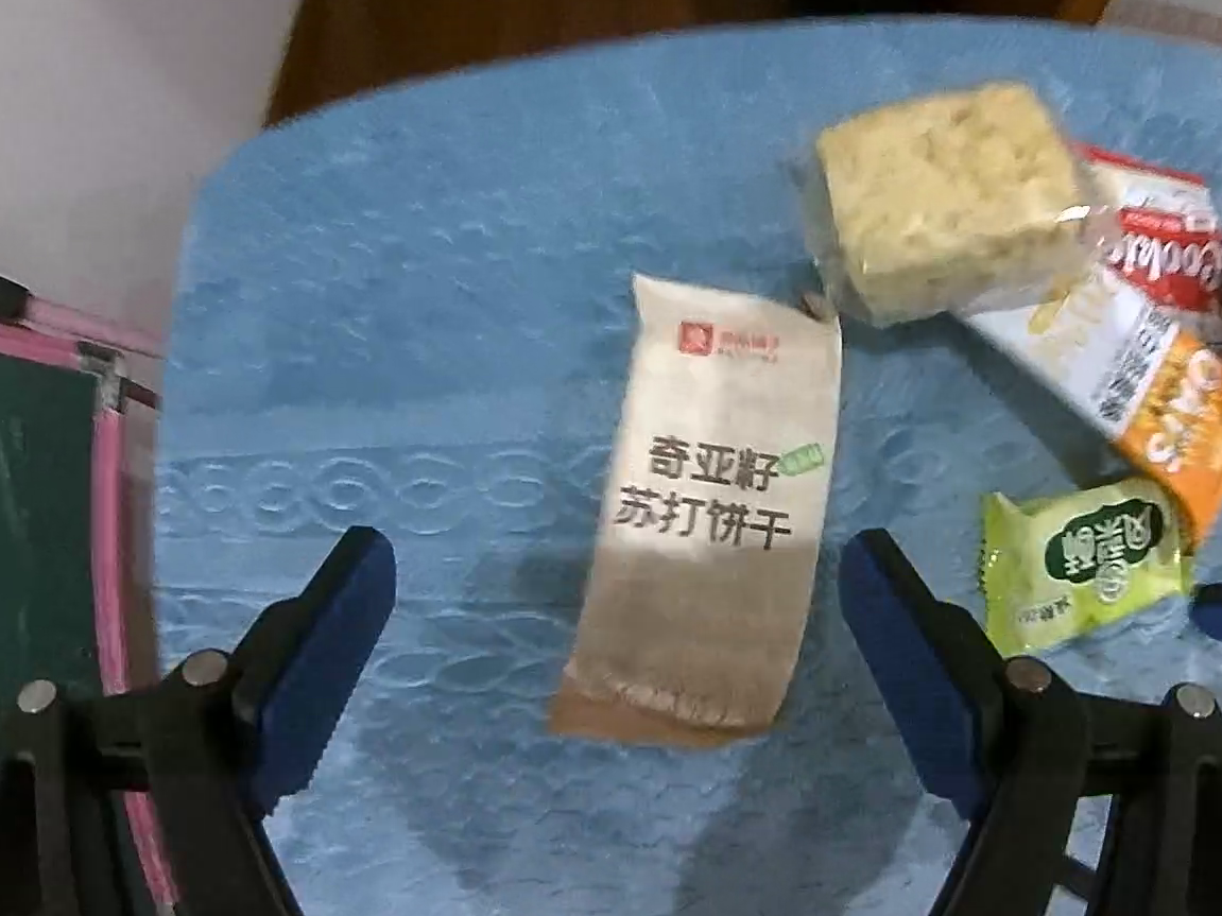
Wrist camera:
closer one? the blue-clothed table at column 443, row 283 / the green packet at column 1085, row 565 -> green packet
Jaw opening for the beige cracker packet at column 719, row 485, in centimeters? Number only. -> 5.8
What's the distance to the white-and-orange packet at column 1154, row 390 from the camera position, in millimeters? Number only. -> 130
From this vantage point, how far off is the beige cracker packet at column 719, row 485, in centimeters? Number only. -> 16.6
